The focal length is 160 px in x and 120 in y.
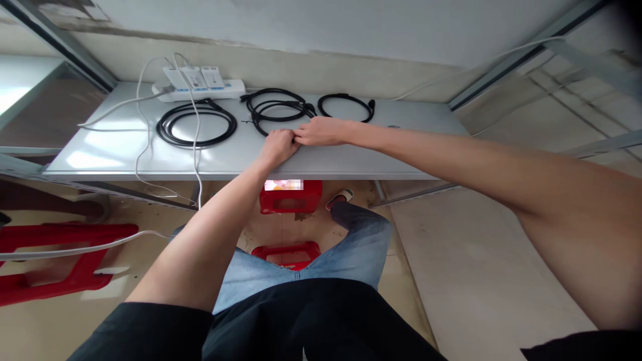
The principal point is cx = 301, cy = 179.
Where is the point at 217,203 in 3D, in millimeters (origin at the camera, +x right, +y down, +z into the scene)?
(-105, 39, 198)

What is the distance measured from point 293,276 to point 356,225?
328 millimetres

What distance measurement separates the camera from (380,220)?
0.61 metres

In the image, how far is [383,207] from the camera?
43.94 inches

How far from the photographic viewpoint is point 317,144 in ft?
1.07

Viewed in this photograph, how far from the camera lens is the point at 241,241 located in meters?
0.96

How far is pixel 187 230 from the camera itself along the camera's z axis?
6.36 inches

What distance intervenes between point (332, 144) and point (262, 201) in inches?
24.13

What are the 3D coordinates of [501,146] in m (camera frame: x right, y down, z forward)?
(0.189, -0.042, 0.151)

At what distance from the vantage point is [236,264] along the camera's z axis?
46.9cm

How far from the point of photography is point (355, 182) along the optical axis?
3.795 ft

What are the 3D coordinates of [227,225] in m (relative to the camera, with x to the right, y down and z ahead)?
(-0.086, 0.069, 0.181)

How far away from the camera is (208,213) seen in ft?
0.60

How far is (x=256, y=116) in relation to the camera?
41.8 centimetres
